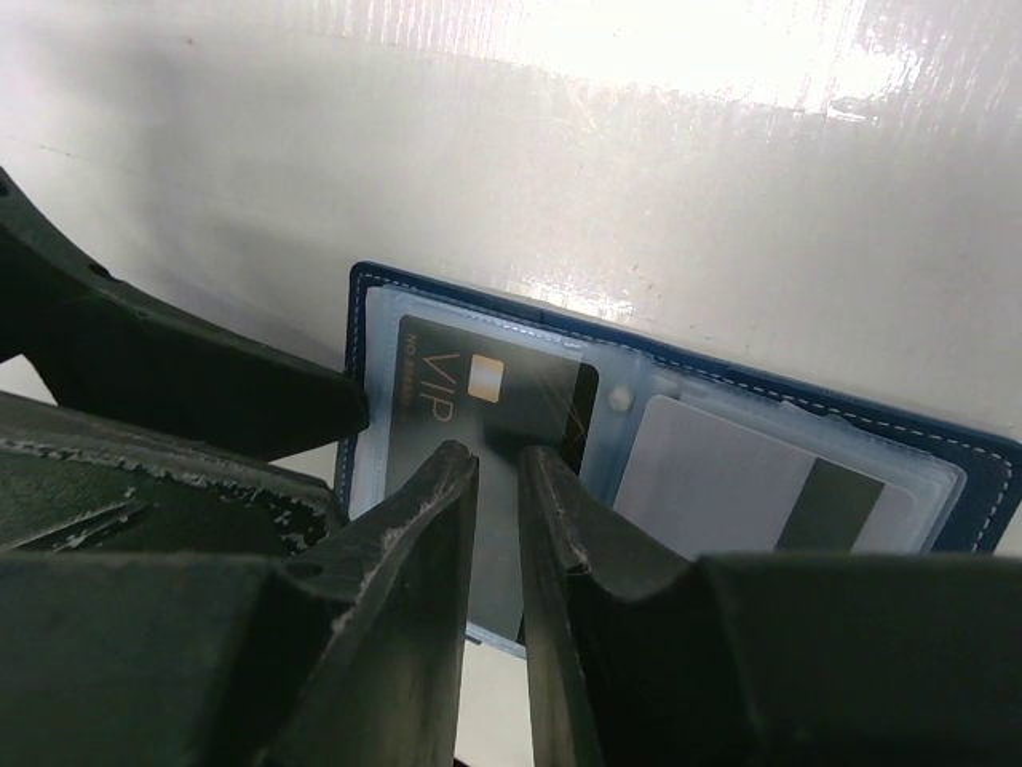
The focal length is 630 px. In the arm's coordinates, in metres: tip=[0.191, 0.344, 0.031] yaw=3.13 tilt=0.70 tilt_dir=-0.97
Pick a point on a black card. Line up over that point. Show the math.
Black card: at (502, 398)
Spot straight below the gripper: (513, 442)
Offset right in the picture ≈ -0.003 m
Offset up in the picture ≈ 0.011 m
Picture right, in the arm's axes = (cos(yaw), sin(yaw)) = (cos(3.13), sin(3.13)) = (-1.000, 0.012)
Picture up, in the arm's axes = (-sin(yaw), cos(yaw)) = (-0.012, -1.000)
Move = offset right × picture right + offset up × picture up = -0.003 × (-1.000, 0.012) + 0.011 × (-0.012, -1.000) = (0.003, -0.011) m
New position = tip + move = (0.191, 0.344) + (0.003, -0.011) = (0.194, 0.333) m
Length of the move = √(0.003² + (-0.011)²) = 0.011 m
Lined up before the move (within 0.02 m)? 0.011 < 0.02, so yes
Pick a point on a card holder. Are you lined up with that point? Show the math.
Card holder: at (987, 496)
Spot straight below the gripper: (513, 442)
Offset right in the picture ≈ 0.099 m
Offset up in the picture ≈ 0.006 m (as if seen from straight overhead; perspective puts the point's pixel below the landing spot)
Picture right, in the arm's axes = (cos(yaw), sin(yaw)) = (cos(3.13), sin(3.13)) = (-1.000, 0.012)
Picture up, in the arm's axes = (-sin(yaw), cos(yaw)) = (-0.012, -1.000)
Move = offset right × picture right + offset up × picture up = 0.099 × (-1.000, 0.012) + 0.006 × (-0.012, -1.000) = (-0.099, -0.005) m
New position = tip + move = (0.191, 0.344) + (-0.099, -0.005) = (0.092, 0.339) m
Length of the move = √((-0.099)² + (-0.005)²) = 0.099 m
Lined up (within 0.02 m)? 0.099 ≥ 0.02, so no
